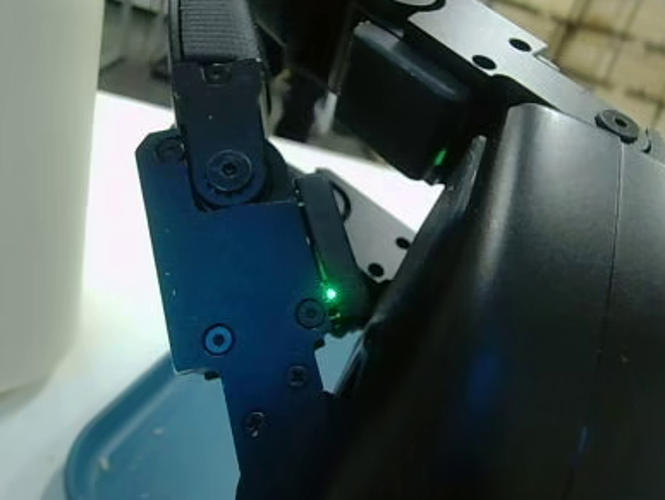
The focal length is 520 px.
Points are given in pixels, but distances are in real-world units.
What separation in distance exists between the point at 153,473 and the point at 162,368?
5.1 cm

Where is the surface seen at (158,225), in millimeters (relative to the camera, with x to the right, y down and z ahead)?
(-25, -4, 77)

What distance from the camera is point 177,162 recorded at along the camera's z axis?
7.8 centimetres

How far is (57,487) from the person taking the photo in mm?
201

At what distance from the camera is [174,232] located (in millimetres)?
77

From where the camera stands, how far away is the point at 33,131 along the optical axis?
0.17 m

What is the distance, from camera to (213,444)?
230 millimetres

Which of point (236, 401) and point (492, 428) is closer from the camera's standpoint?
point (492, 428)

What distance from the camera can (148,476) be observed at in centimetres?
20.9

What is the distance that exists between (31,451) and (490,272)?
0.706 feet

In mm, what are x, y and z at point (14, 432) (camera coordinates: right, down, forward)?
(-127, 72, 215)

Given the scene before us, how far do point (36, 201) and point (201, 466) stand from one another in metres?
0.12

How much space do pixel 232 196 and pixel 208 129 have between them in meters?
0.01

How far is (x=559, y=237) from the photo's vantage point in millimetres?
65

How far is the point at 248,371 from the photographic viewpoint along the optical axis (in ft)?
0.25

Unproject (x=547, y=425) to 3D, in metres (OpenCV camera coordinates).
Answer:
(0.023, 0.019, 0.056)

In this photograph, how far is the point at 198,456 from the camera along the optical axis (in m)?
0.22

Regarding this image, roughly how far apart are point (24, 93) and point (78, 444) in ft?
0.42

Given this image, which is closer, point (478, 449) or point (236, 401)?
point (478, 449)

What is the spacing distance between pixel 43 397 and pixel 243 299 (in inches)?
7.83
